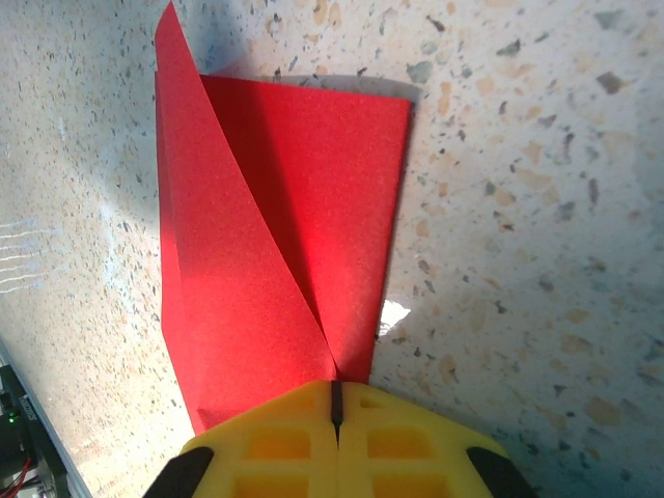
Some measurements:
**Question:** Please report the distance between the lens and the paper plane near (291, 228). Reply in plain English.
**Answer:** Somewhere near 0.090 metres.

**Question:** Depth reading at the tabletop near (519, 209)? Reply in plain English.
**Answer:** Somewhere near 0.061 metres.

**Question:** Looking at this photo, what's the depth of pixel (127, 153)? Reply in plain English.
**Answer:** About 0.148 metres from the camera.

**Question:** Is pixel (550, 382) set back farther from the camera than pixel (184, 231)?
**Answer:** No

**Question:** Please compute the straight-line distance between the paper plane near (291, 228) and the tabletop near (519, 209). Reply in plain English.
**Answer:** Looks like 0.047 metres.

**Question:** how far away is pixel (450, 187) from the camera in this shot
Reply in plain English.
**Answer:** The camera is 0.067 metres from pixel (450, 187).

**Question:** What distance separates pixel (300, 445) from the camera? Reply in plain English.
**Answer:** Its depth is about 0.070 metres.

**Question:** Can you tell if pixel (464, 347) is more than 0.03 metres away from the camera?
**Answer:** Yes

